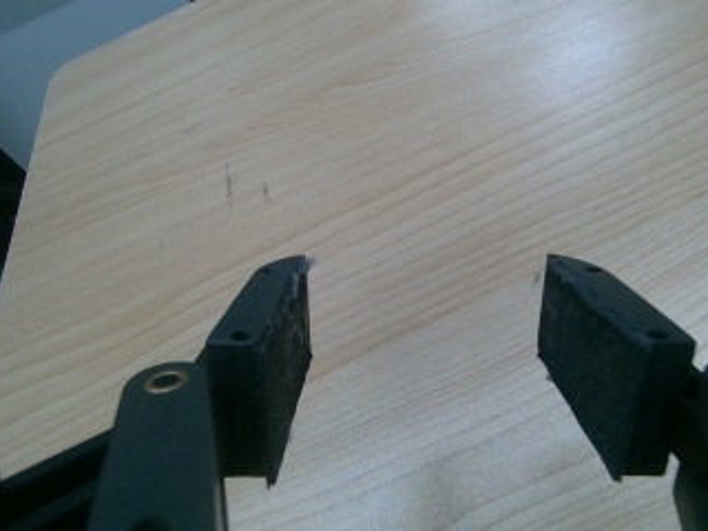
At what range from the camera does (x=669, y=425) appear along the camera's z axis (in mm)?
71

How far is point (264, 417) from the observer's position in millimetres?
76

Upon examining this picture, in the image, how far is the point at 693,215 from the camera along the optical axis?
176 mm

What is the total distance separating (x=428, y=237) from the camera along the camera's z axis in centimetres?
21.0

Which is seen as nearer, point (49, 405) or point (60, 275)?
point (49, 405)

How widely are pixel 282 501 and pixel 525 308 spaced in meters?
0.111

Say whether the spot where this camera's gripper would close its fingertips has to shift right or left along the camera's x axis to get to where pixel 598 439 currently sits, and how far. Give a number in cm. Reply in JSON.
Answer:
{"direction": "right", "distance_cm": 2.8}

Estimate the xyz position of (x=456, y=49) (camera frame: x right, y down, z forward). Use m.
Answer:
(0.062, -0.129, 0.282)

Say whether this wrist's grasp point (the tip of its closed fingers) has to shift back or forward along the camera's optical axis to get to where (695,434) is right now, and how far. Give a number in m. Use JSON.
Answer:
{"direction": "back", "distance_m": 0.048}

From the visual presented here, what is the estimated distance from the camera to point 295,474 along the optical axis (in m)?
0.170

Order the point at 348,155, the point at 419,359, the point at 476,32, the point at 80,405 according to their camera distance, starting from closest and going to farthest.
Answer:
the point at 419,359 < the point at 80,405 < the point at 348,155 < the point at 476,32

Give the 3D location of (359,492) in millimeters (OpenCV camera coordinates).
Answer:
(2, 76, 160)

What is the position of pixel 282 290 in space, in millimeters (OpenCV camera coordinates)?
(-13, 5, 90)

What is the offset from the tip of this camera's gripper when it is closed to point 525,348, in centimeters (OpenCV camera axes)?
(4.6, 2.2, 5.6)

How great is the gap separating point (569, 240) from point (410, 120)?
0.113 m

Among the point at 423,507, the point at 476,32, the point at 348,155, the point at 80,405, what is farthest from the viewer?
the point at 476,32

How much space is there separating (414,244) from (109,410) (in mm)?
151

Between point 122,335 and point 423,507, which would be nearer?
point 423,507

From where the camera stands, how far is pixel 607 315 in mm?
78

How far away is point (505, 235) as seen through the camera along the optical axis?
0.650 ft

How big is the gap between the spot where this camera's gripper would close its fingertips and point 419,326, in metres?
0.077

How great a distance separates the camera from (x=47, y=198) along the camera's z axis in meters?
0.330

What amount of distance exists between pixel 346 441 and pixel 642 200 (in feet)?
0.489

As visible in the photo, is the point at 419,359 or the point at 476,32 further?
the point at 476,32

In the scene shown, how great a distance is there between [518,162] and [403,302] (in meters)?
0.086

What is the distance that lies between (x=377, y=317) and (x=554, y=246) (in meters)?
0.076

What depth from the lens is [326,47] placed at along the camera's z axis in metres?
0.330
